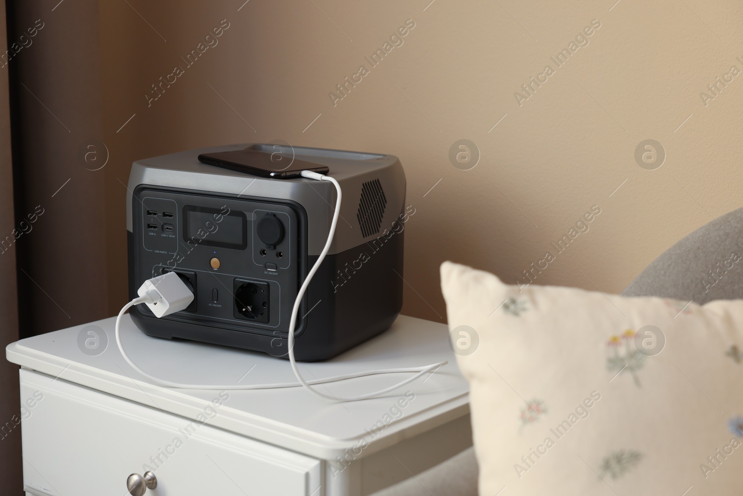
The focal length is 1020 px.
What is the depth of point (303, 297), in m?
0.992
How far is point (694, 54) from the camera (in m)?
1.047
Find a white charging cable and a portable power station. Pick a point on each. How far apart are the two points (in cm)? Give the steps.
White charging cable: pixel (177, 301), depth ≈ 102.4 cm
Portable power station: pixel (269, 248), depth ≈ 99.4 cm
Gap in the image plane ≈ 10.9 cm
Depth gap = 102.4 - 99.4 = 3.0 cm
Distance = √(gap in the image plane² + depth gap²) = √(10.9² + 3.0²) = 11.3 cm
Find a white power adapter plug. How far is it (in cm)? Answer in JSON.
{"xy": [165, 294], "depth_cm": 102.1}
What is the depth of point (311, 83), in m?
1.311
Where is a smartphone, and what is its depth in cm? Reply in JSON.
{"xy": [262, 163], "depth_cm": 103.6}
